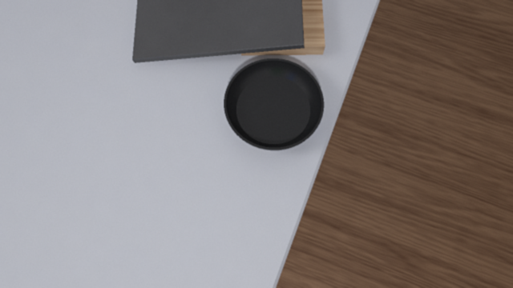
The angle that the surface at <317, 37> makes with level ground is 0°.
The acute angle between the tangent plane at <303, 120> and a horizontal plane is 1°.
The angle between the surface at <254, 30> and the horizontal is 9°.
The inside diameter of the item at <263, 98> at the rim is 67 mm.
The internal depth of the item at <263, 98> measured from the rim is 12 mm.
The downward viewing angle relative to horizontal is 71°.
